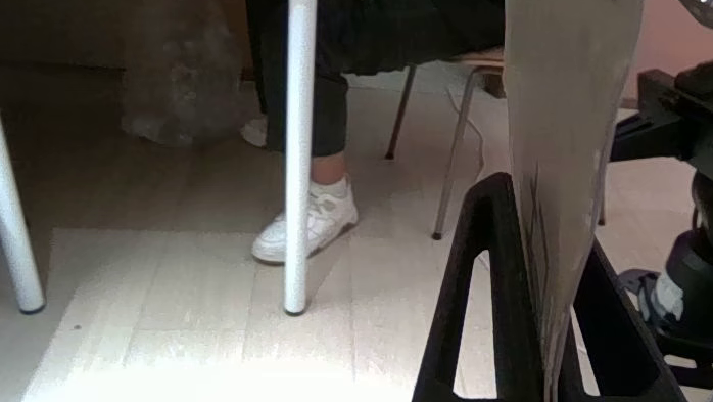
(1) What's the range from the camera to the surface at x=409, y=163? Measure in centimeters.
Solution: Roughly 191.4 cm.
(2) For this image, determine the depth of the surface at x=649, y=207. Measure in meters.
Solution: Roughly 1.810 m.
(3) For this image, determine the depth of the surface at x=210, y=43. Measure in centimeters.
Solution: Roughly 174.4 cm.
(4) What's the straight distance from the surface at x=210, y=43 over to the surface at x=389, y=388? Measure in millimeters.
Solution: Roughly 1003 mm.
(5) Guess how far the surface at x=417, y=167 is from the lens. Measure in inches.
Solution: Roughly 74.6 in.
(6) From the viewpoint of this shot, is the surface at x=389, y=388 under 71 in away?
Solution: Yes.
